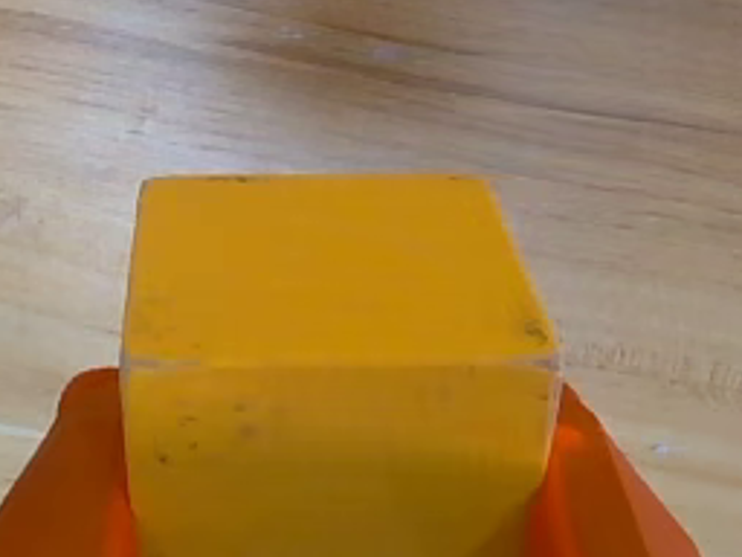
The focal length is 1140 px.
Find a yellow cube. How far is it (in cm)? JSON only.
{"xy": [337, 361], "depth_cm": 10.9}
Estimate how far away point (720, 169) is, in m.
0.228
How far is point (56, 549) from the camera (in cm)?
10.7
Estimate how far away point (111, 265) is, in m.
0.244
